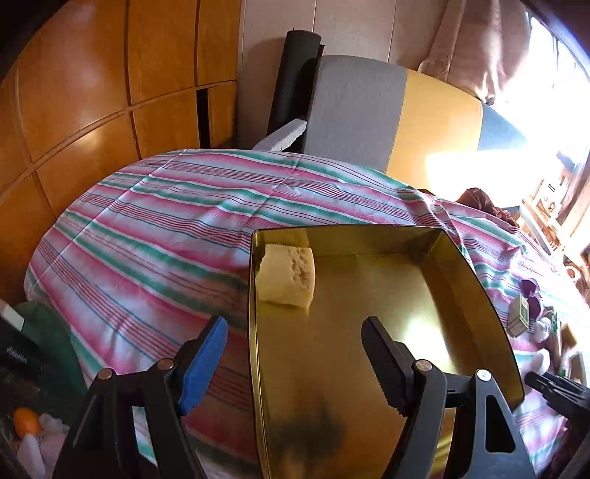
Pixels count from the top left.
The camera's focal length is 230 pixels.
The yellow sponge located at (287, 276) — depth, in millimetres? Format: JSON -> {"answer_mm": 231}
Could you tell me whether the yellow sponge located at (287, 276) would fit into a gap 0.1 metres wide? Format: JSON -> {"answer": true}
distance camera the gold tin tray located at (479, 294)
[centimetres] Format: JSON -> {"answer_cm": 21.2}
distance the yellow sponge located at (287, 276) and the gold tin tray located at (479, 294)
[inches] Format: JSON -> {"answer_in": 9.5}
